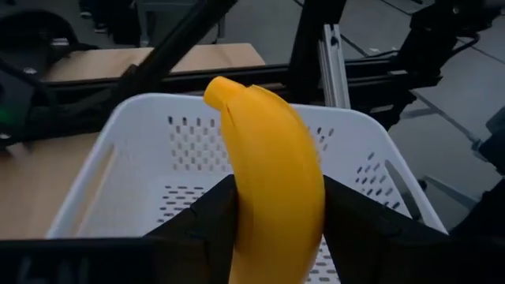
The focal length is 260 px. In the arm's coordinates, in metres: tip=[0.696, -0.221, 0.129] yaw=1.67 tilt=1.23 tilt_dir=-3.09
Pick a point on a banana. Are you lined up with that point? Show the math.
Banana: at (272, 173)
Where the gripper would land if it went straight down: (278, 189)
Gap right in the image ~ -0.006 m
Gap up in the image ~ -0.014 m (as if seen from straight overhead; perspective puts the point's pixel above the landing spot)
Image right, in the arm's axes = (cos(yaw), sin(yaw)) = (cos(1.67), sin(1.67)) = (-0.099, 0.995)
Image up, in the arm's axes = (-sin(yaw), cos(yaw)) = (-0.995, -0.099)
Move = gap right * image right + gap up * image up = -0.006 * (-0.099, 0.995) + (-0.014) * (-0.995, -0.099) = (0.015, -0.005) m
Target = tip + move = (0.696, -0.221) + (0.015, -0.005) = (0.711, -0.226) m
Distance to move = sqrt(0.015**2 + (-0.005)**2) = 0.016 m
Lined up (within 0.02 m)? 0.016 < 0.02, so yes
